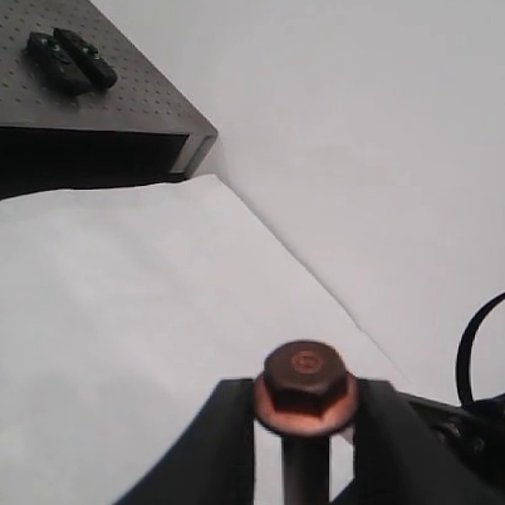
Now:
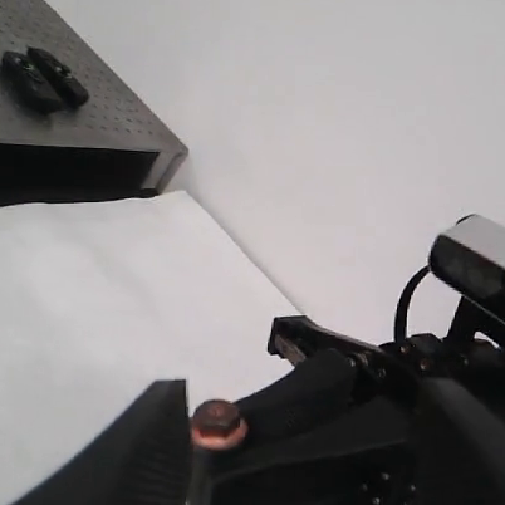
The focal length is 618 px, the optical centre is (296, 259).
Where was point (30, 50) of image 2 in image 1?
[57, 31]
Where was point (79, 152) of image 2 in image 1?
[108, 137]
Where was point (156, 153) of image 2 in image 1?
[186, 136]
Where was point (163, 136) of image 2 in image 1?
[193, 118]
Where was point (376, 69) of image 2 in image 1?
[418, 44]
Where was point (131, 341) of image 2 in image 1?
[164, 334]
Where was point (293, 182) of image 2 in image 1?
[328, 166]
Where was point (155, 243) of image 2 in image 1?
[186, 230]
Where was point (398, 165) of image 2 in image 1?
[442, 146]
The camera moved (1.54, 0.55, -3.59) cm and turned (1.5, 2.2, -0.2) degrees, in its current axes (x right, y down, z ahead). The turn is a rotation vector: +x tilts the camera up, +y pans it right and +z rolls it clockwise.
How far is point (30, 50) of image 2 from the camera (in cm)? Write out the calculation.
Match in image 1: (57, 31)
Lens distortion: small
With the camera's turn undone = (57, 31) rotated by (-1.5, -2.2, 0.2) degrees = (32, 45)
Parallax in y = 45 - 50 = -5 px, too small to triangulate
Estimated depth ≈ 79.0 cm
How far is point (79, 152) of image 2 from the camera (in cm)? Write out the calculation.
Match in image 1: (108, 137)
Lens distortion: small
With the camera's turn undone = (108, 137) rotated by (-1.5, -2.2, 0.2) degrees = (83, 152)
Parallax in x = 83 - 79 = 4 px, too small to triangulate
Estimated depth ≈ 75.2 cm
